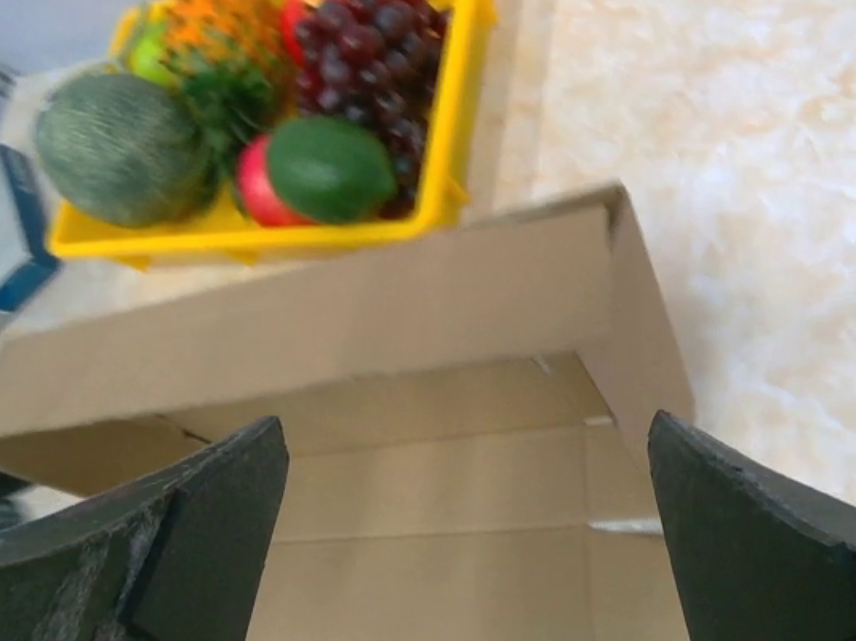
If the robot exchanged the positions of the green fruit at 330,170 and the melon, would the green fruit at 330,170 appear on the right or left of the melon? Answer: Left.
If you had to nudge the melon out of the gripper's reach, which direction, right or left, in the camera frame would you nudge it? Answer: Left.
Which side of the image has the yellow tray at 162,242 in it, right or left? Answer: Left.
Pushed sideways the short way to the frame's border, which border does the yellow tray at 162,242 hit, left or right? Answer: Left.
